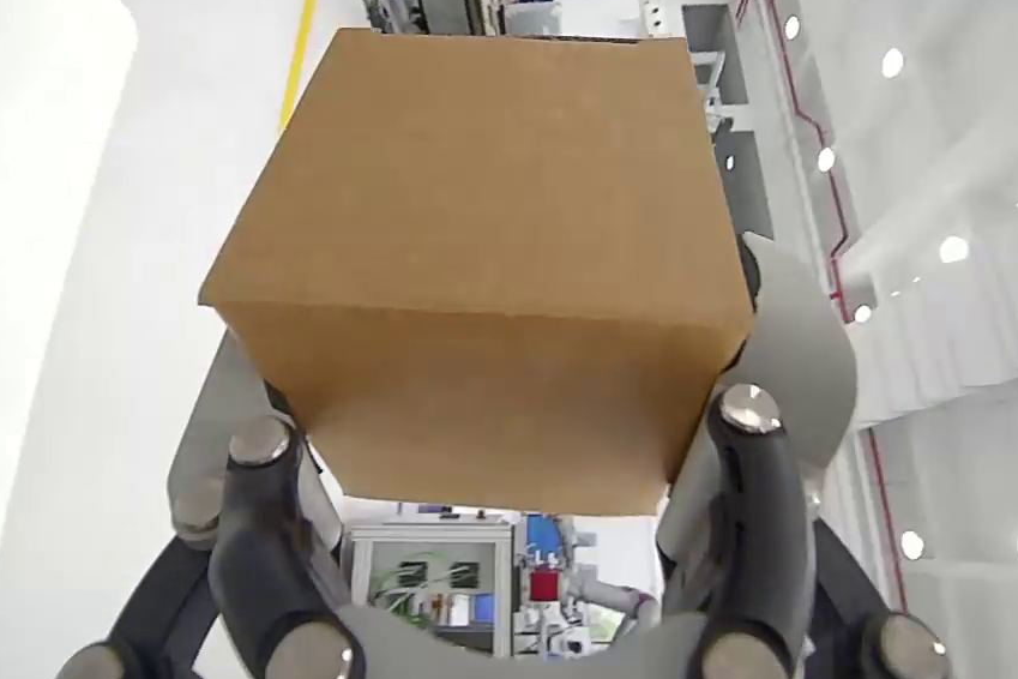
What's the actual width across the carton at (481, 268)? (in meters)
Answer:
0.077 m, roughly.
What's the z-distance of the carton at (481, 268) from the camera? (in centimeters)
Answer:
It's about 8.4 cm away.
